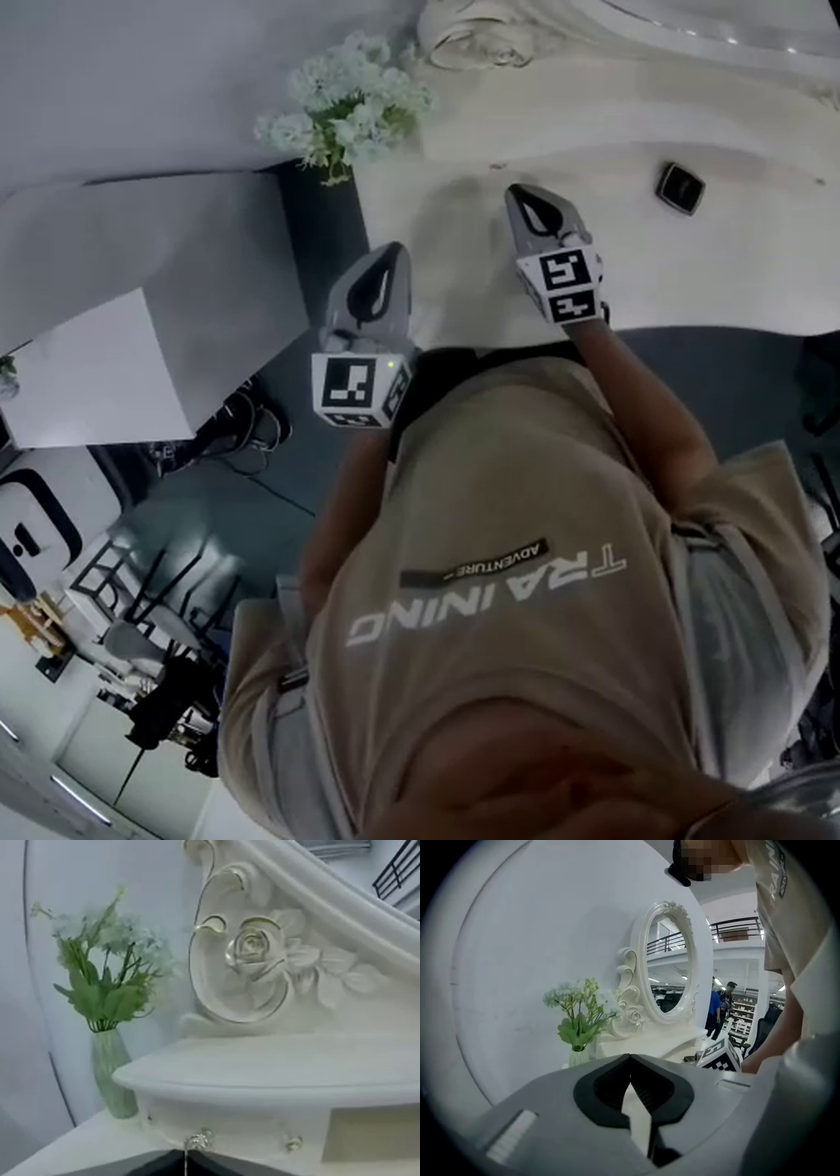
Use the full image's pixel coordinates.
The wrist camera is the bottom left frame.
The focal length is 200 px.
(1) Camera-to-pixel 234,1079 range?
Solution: ~4.9 inches
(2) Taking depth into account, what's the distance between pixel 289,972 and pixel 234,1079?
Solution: ~5.6 inches
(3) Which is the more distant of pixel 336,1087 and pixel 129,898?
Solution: pixel 129,898
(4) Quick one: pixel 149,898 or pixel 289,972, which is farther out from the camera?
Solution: pixel 149,898
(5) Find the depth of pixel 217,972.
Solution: ~9.9 inches
